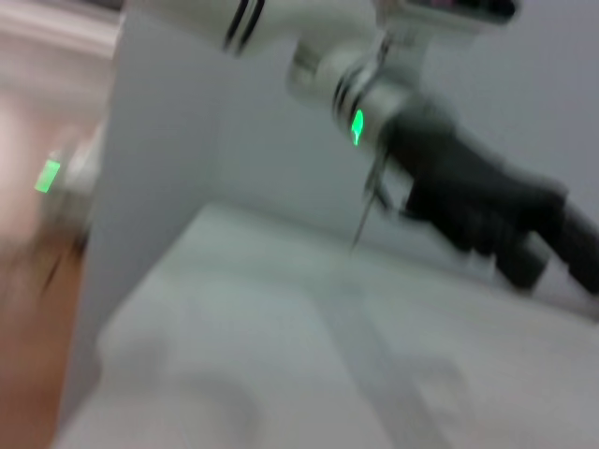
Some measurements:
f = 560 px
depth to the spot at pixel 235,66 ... 76.8 centimeters
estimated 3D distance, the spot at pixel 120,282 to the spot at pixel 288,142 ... 36.9 centimeters
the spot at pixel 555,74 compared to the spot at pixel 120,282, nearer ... the spot at pixel 555,74
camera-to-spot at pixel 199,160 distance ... 82.6 centimeters
